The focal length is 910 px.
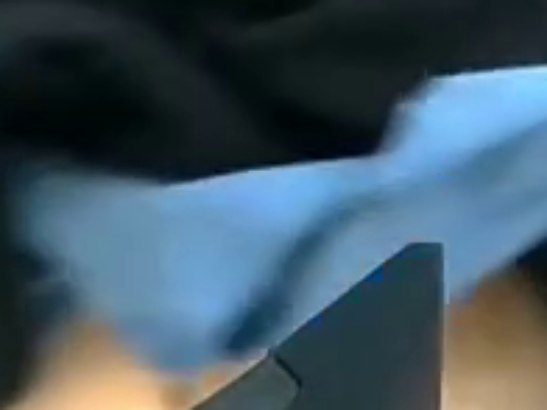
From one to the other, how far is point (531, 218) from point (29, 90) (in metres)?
0.105

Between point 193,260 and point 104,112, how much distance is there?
36 millimetres

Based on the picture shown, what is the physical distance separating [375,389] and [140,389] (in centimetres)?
21.1

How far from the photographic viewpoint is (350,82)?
200mm

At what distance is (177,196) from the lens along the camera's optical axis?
198mm

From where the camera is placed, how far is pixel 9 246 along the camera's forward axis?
0.217m

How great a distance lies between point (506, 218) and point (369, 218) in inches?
1.15

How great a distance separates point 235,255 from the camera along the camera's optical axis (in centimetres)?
19.8

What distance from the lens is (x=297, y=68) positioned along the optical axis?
199mm

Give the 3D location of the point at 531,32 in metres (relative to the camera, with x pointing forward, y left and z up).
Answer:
(0.195, -0.057, 0.039)

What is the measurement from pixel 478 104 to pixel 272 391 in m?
0.117

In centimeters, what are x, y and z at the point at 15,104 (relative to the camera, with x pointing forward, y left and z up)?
(19.6, 5.0, 2.1)

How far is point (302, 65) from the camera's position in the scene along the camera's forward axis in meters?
0.199

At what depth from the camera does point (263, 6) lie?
19.9 centimetres

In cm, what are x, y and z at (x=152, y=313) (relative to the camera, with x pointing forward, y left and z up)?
(21.4, 2.5, -2.4)

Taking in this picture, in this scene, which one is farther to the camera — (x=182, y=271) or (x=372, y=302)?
(x=182, y=271)

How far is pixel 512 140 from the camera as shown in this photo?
175 mm

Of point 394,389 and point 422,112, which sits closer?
point 394,389

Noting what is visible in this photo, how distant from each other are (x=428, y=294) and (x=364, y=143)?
122 millimetres

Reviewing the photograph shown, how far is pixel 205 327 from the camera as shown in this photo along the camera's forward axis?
0.207 meters
